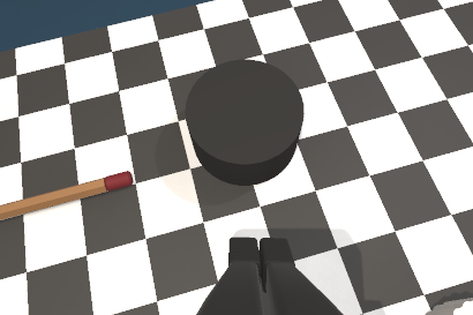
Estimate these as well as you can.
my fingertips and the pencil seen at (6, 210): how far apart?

5.7 in, roughly.

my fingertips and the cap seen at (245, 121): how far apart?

3.1 in, roughly.

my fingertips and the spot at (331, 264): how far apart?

3.2 in, roughly.

